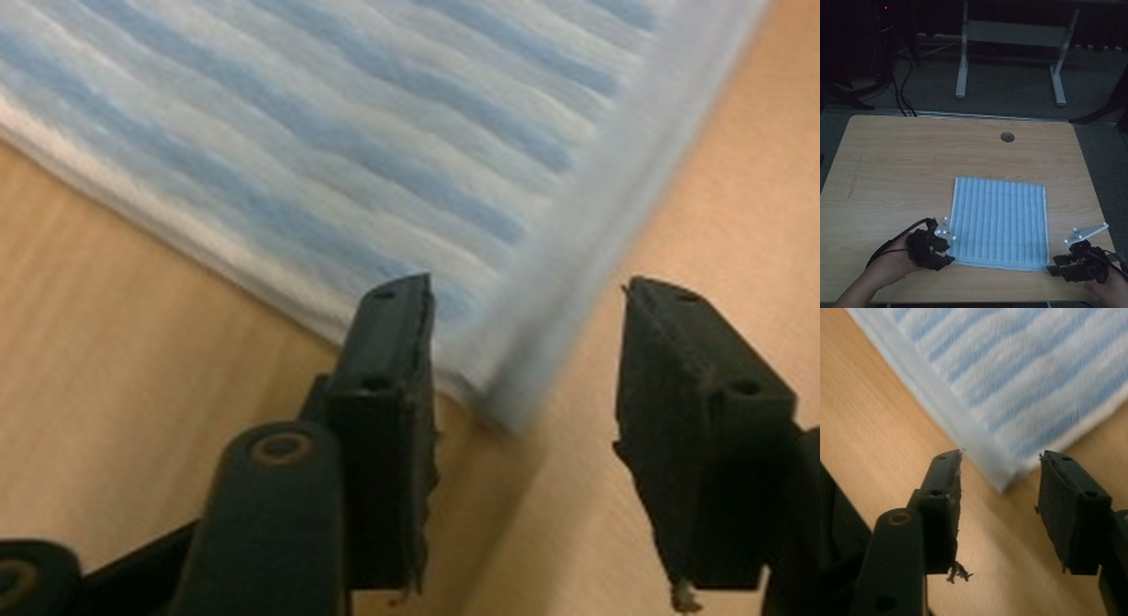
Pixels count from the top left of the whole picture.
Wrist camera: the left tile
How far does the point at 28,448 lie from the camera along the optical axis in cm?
13.7

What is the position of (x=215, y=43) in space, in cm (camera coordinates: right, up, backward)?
(-4.1, 5.6, -15.3)

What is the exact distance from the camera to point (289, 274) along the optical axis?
14.2 centimetres

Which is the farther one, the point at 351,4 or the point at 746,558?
the point at 351,4

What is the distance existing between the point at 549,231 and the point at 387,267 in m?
0.034

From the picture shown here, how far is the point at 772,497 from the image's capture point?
0.073m

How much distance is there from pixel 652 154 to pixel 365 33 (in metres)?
0.067

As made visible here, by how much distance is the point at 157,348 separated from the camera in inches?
5.53

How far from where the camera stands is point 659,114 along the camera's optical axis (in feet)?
0.490

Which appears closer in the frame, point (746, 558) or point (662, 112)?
point (746, 558)

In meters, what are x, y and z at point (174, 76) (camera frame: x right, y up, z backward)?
(-0.049, 0.049, -0.151)

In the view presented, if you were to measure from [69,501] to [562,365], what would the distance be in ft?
0.317

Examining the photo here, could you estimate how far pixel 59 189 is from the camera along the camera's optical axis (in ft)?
0.482

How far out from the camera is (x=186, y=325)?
0.463ft

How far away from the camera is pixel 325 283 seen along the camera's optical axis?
0.142 metres

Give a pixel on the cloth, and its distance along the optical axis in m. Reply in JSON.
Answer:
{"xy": [313, 102], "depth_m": 0.150}

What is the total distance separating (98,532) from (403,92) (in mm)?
105
